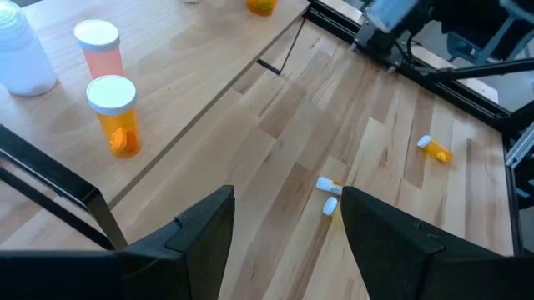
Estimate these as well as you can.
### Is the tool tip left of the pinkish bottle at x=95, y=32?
Nope.

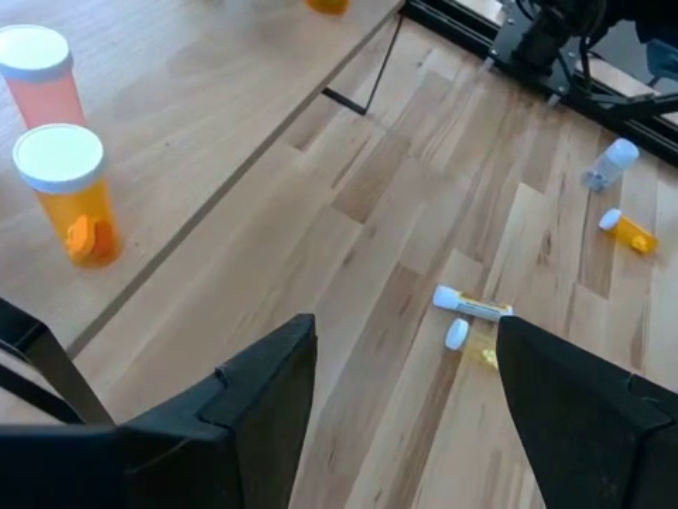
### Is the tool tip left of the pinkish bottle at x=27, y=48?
Nope.

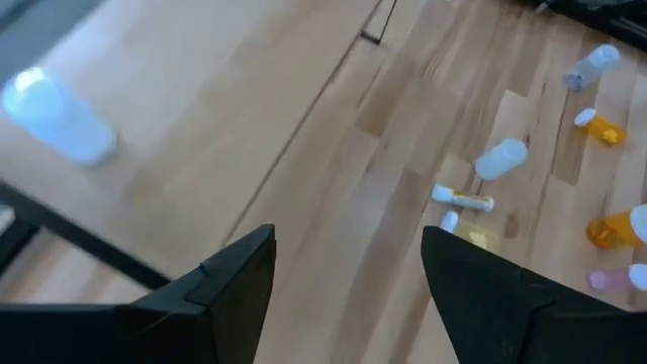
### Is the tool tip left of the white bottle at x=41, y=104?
Nope.

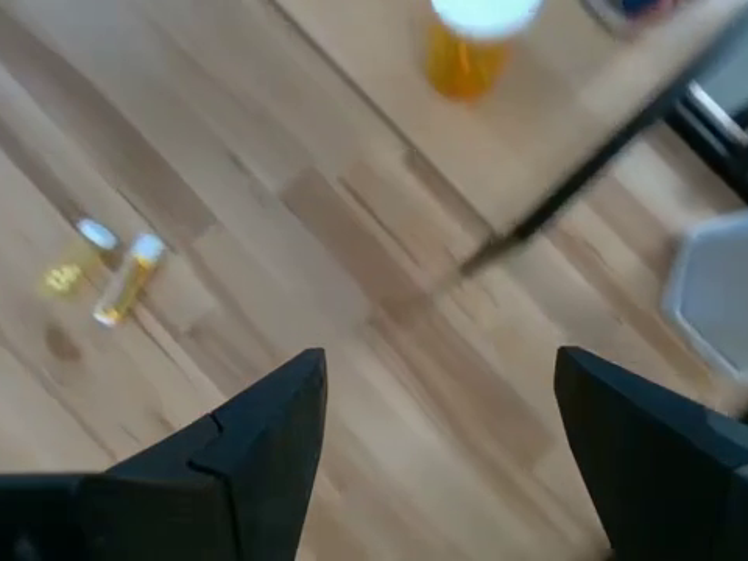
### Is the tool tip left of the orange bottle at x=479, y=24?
Yep.

